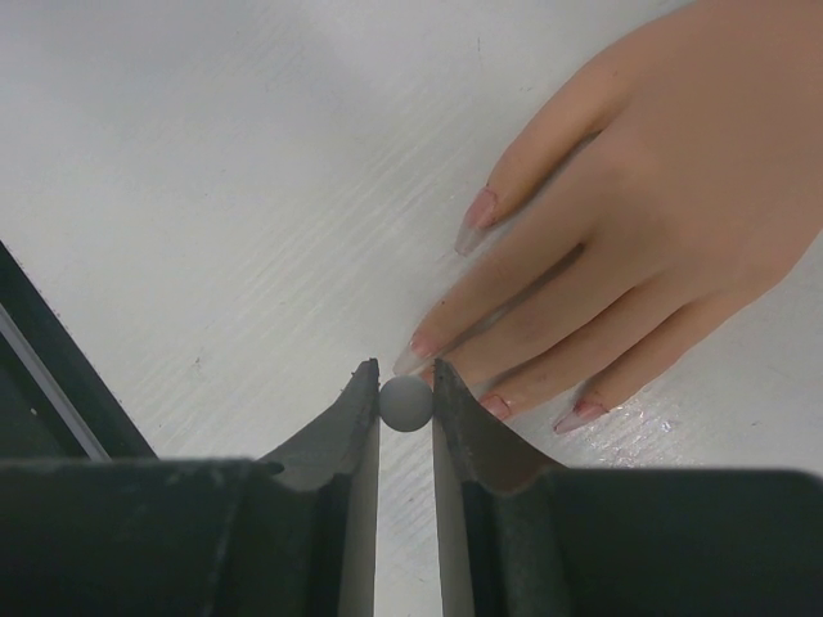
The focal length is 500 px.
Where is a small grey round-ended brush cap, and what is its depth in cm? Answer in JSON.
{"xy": [404, 395], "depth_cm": 13.1}
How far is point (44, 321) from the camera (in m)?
0.232
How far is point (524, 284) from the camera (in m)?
0.160
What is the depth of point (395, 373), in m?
0.192
